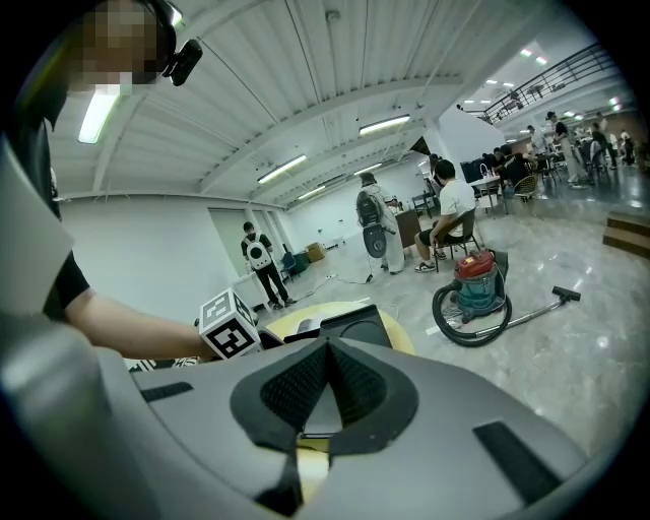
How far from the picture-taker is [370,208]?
1916 millimetres

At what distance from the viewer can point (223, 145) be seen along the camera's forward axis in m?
1.769

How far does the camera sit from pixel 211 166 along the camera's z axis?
2.046 metres

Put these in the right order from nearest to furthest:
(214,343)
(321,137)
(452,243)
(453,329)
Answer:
1. (214,343)
2. (453,329)
3. (452,243)
4. (321,137)

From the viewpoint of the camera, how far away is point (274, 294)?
8.998ft

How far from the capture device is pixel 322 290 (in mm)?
2715

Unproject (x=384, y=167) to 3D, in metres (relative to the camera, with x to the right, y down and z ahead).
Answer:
(2.001, -3.347, 4.734)

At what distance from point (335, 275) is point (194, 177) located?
10.946 feet

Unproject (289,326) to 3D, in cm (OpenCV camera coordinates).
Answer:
(-13.9, 23.8, 53.3)

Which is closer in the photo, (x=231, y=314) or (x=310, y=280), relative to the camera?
(x=231, y=314)

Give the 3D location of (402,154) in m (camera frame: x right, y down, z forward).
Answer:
(2.659, -3.797, 4.478)

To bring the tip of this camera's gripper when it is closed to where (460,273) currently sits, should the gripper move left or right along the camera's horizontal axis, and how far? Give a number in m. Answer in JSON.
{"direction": "right", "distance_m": 0.943}

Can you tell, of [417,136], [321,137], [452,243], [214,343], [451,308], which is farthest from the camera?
[417,136]

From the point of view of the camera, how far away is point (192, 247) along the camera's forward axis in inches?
83.07

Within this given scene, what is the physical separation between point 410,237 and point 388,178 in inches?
143.88

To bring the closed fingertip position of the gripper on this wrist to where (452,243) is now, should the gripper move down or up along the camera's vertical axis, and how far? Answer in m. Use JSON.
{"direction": "up", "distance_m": 0.246}

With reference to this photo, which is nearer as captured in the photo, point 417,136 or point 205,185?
point 205,185

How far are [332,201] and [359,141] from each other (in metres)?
2.085

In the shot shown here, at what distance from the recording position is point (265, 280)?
2.608 m

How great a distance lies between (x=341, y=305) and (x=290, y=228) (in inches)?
206.73

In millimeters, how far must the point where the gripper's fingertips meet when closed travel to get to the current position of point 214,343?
175

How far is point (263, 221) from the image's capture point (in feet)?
15.067

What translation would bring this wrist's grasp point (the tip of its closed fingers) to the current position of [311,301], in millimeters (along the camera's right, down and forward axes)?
(-265, 602, 2394)

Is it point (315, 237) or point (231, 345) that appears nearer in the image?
point (231, 345)

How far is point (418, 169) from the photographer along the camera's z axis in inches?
180.90

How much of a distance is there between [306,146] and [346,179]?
2.228 metres

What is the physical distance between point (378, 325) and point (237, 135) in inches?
113.65
